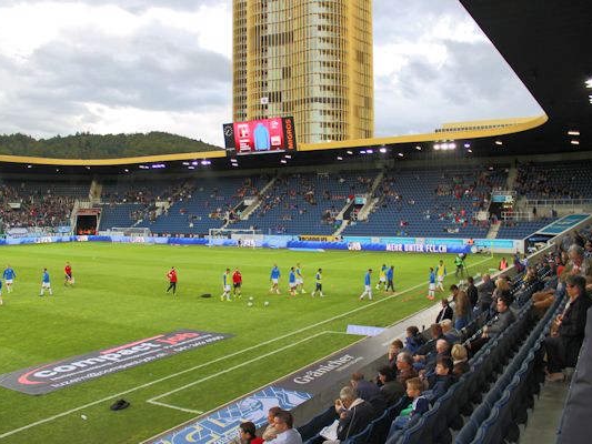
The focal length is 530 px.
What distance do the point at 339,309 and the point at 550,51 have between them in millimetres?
13021

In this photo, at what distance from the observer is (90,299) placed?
25.8m

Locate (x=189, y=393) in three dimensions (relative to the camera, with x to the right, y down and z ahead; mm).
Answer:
(-2535, 4079, 12680)

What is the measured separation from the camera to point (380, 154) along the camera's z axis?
60029mm

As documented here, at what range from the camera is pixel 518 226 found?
49005mm

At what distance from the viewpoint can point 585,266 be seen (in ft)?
39.2

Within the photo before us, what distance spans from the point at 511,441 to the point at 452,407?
0.75 meters

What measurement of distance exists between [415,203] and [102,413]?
50.5 meters

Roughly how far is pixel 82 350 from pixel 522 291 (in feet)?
45.5

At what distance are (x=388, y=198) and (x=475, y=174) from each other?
9.82 meters

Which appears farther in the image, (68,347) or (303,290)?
(303,290)

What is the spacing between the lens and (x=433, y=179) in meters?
61.0

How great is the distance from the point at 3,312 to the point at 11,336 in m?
4.87

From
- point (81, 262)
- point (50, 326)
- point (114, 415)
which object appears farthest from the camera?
point (81, 262)

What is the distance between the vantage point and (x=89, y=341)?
1767cm

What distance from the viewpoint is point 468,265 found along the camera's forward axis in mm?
37835

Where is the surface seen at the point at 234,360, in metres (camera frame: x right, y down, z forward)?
(-1.77, 4.01, 15.48)

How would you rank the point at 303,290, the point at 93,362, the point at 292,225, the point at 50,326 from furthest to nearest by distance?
the point at 292,225, the point at 303,290, the point at 50,326, the point at 93,362

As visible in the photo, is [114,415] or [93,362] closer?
[114,415]

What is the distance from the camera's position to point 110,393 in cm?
1272

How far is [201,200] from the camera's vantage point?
7294 centimetres

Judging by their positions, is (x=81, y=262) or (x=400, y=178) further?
(x=400, y=178)

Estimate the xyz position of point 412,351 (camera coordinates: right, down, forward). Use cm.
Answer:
(241, 268, 1109)
